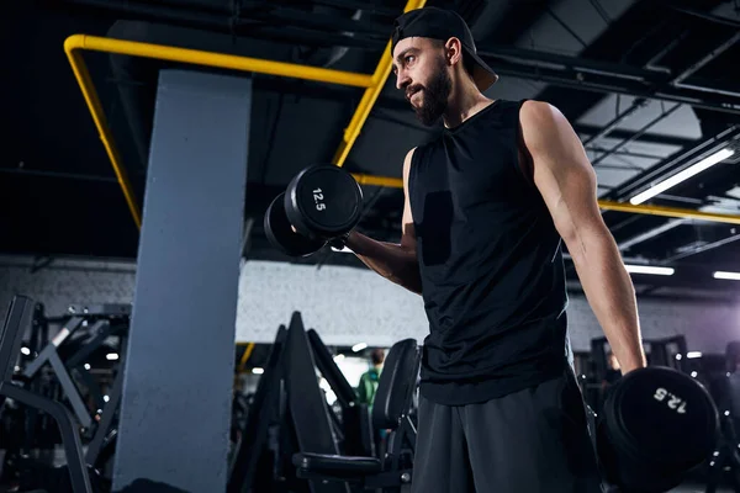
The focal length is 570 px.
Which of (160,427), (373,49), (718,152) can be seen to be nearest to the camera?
(160,427)

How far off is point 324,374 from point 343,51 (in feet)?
7.40

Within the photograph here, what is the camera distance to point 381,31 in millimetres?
3701

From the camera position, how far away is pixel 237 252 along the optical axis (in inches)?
130

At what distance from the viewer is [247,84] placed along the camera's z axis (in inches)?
147

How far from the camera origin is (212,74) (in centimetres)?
368

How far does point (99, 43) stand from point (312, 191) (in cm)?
290

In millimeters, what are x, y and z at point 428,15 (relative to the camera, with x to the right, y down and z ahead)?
(119, -468, 1150)

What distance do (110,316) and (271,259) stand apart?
5266mm

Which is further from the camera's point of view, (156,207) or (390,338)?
(390,338)

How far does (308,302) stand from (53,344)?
546cm

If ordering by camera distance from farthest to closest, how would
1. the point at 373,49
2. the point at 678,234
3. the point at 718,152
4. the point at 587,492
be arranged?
1. the point at 678,234
2. the point at 718,152
3. the point at 373,49
4. the point at 587,492

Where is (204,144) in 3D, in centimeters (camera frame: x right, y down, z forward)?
(-102, -62, 348)

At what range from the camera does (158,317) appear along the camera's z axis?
10.2 ft

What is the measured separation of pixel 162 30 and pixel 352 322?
6.35 meters

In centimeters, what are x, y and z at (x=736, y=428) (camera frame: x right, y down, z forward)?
(285, 141, 441)

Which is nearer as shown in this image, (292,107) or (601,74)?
(601,74)

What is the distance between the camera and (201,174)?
3.40 m

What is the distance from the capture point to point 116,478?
2873 millimetres

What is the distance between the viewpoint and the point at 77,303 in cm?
870

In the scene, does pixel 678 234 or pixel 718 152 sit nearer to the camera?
pixel 718 152

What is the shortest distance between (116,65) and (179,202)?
51.8 inches

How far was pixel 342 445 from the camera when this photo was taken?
349cm
